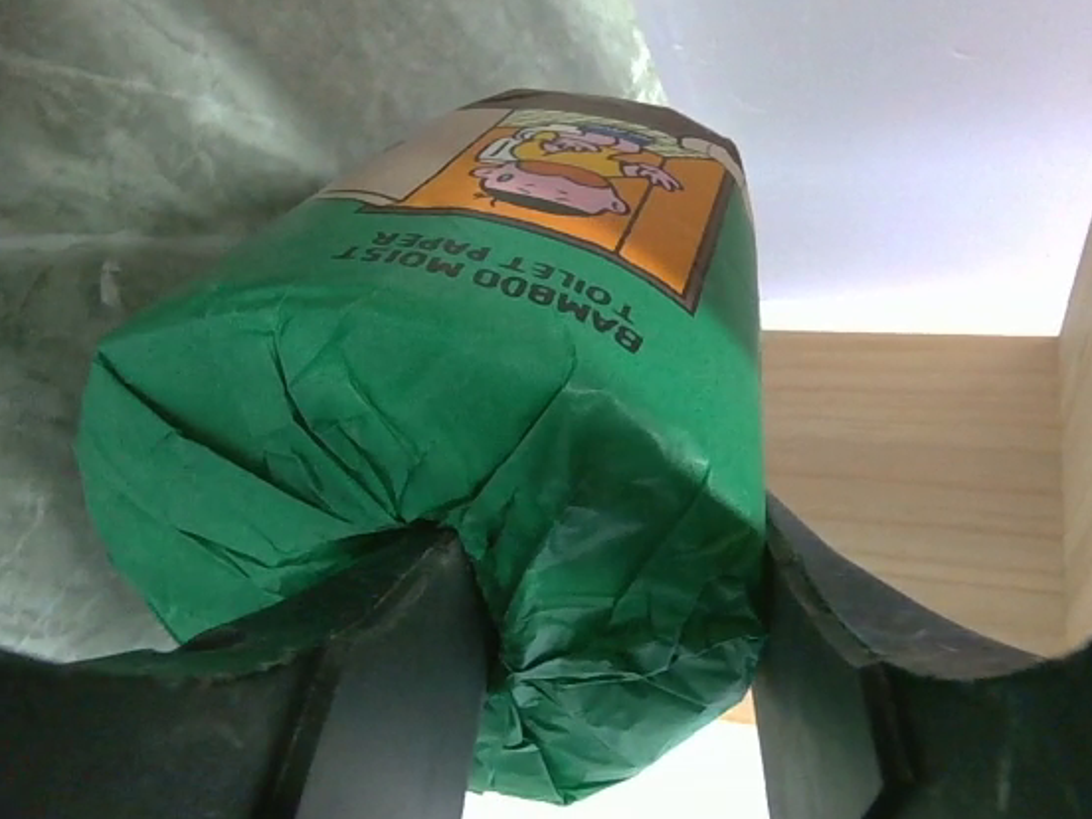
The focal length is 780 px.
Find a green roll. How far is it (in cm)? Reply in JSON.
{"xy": [463, 388], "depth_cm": 10.0}
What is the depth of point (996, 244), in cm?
47.3
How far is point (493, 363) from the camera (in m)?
0.099
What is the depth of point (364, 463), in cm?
10.5
